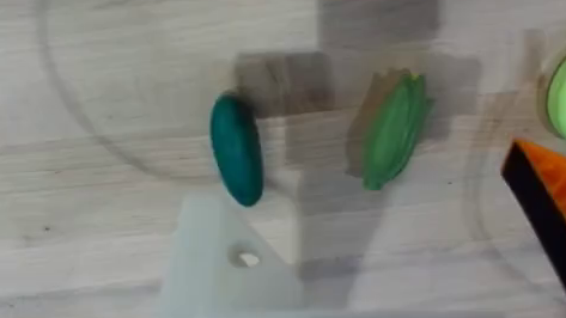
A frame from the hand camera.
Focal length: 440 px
Does the spot at pixel (174, 159) lie beyond 600 mm of the camera?
No.
How far does the spot at pixel (174, 159) sit from the spot at pixel (139, 167) (mm)? Leave out the unit.
29
Is the spot at pixel (139, 167) less than 500 mm out from the lens?
Yes.
From this vantage point, how far off is the spot at pixel (83, 243) (mm)? Leave out the unit.
371
If I drew a straight line from the spot at pixel (163, 242) to the spot at pixel (293, 199), how long would it be (mm)? Leave out the unit.
116
how far between the spot at pixel (360, 158) and the spot at pixel (494, 142)
I need it in mm. Leave out the unit.
110
